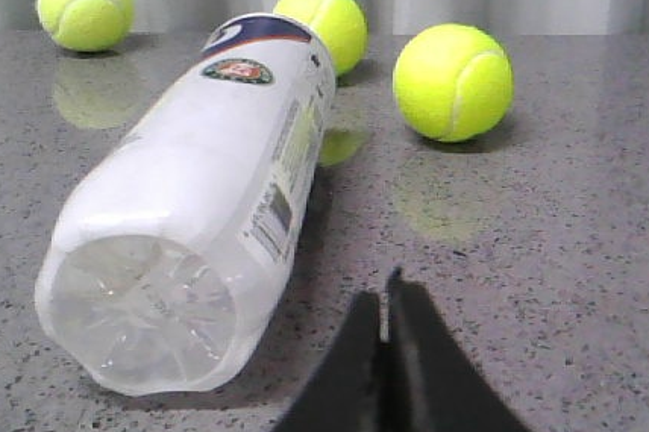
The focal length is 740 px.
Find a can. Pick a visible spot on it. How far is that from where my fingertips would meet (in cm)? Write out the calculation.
Where the fingertips would meet: at (394, 343), depth ≈ 11.7 cm
Can: at (206, 202), depth ≈ 21.9 cm
Ahead = object depth - fingertip depth = 21.9 - 11.7 = 10.2 cm
Right of the fingertips ≈ -5.2 cm
Down from the fingertips ≈ -1.3 cm
Distance = sqrt(ahead^2 + right^2 + down^2) = sqrt(10.2^2 + (-5.2)^2 + (-1.3)^2) = 11.5 cm
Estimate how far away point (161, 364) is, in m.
0.23
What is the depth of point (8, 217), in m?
0.34
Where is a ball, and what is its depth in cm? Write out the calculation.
Pixel: (452, 81)
Edges: (393, 83), (513, 83)
Size in the image = 513 - 393 = 120 px
Real size ≈ 6.6 cm
Distance = focal length * real size / size in the image = 740 * 6.6 / 120 = 40.7 cm
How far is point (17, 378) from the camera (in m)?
0.25
